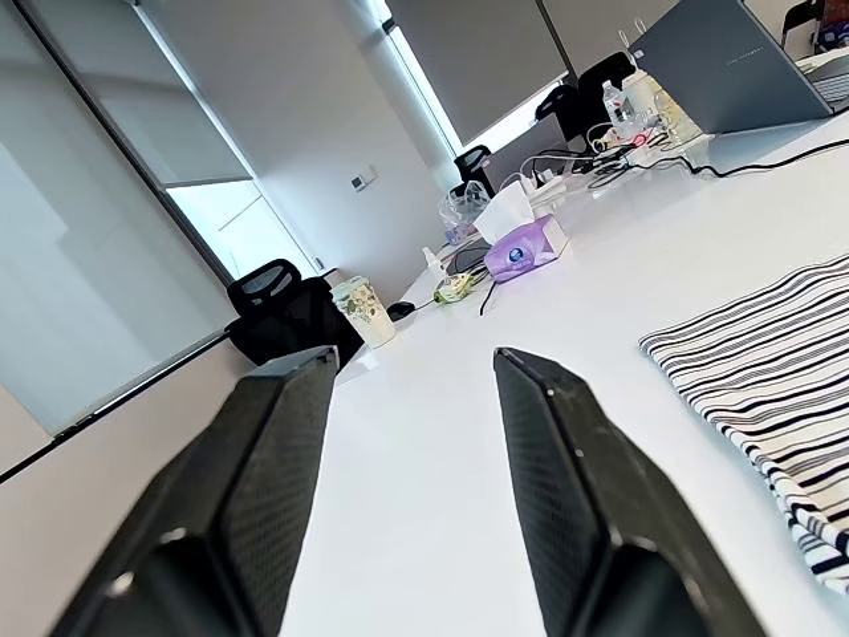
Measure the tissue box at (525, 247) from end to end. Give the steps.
True span ≈ 14.5 cm
Endpoints: (487, 266), (562, 231)
Span in pixels = √((562 - 487)² + (266 - 231)²) = 83 px
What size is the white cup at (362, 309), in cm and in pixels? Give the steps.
True span ≈ 14.9 cm
Endpoints: (346, 282), (382, 344)
Span in pixels = √((382 - 346)² + (344 - 282)²) = 72 px
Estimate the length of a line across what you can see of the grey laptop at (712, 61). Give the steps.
True span ≈ 28.7 cm
Endpoints: (650, 28), (818, 117)
Span in pixels = √((818 - 650)² + (117 - 28)²) = 190 px
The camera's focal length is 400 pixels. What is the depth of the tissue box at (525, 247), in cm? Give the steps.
Distance from the camera = focal length × true span / span in pixels = 400 × 14.5 / 83 = 69.9 cm
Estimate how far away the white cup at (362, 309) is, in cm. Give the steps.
Distance from the camera = focal length × true span / span in pixels = 400 × 14.9 / 72 = 82.8 cm
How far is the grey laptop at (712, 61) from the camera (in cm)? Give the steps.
Distance from the camera = focal length × true span / span in pixels = 400 × 28.7 / 190 = 60.4 cm
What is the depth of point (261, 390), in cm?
7.2
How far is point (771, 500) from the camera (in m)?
0.190
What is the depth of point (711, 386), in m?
0.264
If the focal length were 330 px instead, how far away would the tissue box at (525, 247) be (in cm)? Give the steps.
Distance from the camera = focal length × true span / span in pixels = 330 × 14.5 / 83 = 57.7 cm
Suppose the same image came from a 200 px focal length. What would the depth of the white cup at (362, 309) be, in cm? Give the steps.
Distance from the camera = focal length × true span / span in pixels = 200 × 14.9 / 72 = 41.4 cm
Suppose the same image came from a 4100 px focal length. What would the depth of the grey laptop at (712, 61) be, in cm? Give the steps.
Distance from the camera = focal length × true span / span in pixels = 4100 × 28.7 / 190 = 619.3 cm
